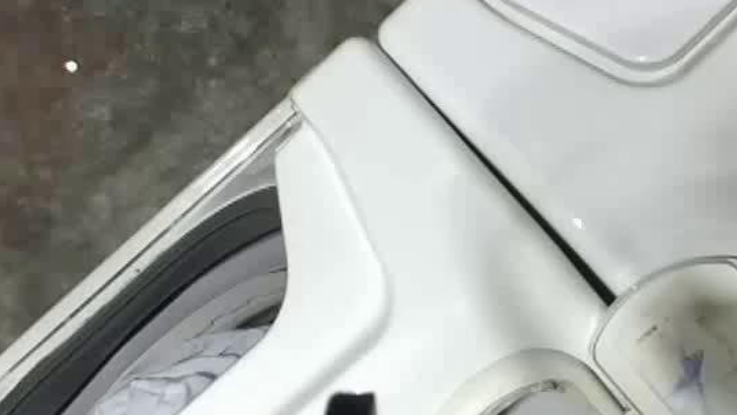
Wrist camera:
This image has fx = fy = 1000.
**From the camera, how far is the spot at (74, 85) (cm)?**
144.8cm

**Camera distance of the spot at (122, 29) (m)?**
1.437m

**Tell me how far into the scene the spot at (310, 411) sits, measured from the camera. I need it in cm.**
53.3cm

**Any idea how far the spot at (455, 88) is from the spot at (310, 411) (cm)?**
19.7cm

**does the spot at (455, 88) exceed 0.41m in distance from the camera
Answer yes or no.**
yes

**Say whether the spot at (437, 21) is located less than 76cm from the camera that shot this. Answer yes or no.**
yes

